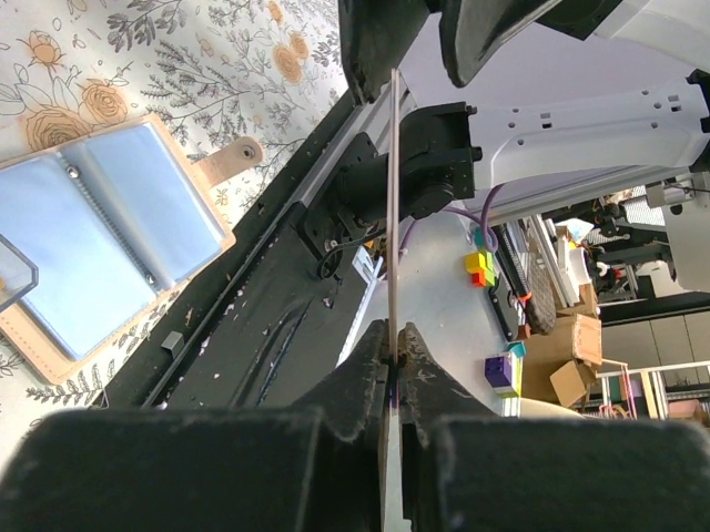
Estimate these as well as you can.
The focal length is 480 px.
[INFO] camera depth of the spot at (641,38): 0.280 meters
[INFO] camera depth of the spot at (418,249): 0.639 meters
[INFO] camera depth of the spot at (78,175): 0.284 meters
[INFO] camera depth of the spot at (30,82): 0.279 meters
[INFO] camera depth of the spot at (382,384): 0.094 meters
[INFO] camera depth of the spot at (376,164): 0.484 meters
